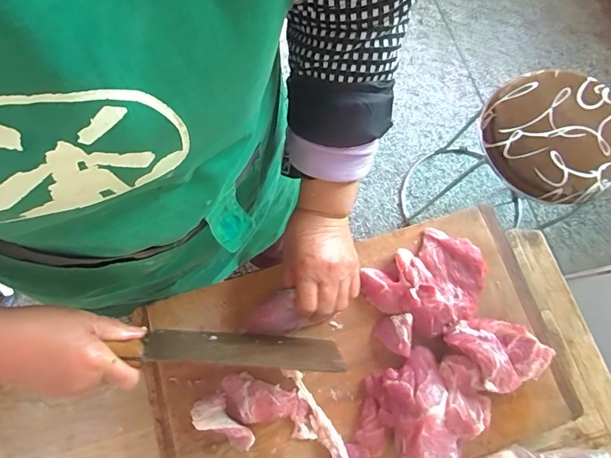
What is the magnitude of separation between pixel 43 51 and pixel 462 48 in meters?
1.696

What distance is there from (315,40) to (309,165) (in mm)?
105

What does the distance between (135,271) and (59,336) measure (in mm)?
79

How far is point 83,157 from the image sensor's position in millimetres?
178

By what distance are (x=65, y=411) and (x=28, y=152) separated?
0.393 m

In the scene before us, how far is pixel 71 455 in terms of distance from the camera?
43.4 centimetres

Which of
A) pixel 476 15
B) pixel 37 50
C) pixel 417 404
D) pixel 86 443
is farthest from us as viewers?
pixel 476 15

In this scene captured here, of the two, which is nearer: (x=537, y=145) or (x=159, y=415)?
(x=159, y=415)

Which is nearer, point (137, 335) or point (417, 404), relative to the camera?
point (137, 335)

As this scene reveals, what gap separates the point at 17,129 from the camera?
0.504ft

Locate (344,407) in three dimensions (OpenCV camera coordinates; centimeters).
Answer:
(3.9, 18.6, 43.6)

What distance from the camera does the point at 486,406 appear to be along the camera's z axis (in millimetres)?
424

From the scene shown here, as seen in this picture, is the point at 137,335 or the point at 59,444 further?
the point at 59,444

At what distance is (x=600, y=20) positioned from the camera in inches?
64.00

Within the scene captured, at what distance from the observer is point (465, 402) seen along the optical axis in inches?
15.89

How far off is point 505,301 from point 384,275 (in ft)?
0.448

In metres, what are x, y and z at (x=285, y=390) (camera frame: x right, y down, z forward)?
(-0.022, 0.167, 0.427)

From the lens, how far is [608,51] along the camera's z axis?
5.116 feet

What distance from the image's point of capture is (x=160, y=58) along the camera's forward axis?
0.553ft

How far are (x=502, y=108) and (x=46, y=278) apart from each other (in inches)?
35.50

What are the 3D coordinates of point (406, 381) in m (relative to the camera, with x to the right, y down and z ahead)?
(0.097, 0.149, 0.414)

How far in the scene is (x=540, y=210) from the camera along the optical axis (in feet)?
4.523

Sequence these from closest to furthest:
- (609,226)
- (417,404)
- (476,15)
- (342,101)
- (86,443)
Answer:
(342,101) < (417,404) < (86,443) < (609,226) < (476,15)
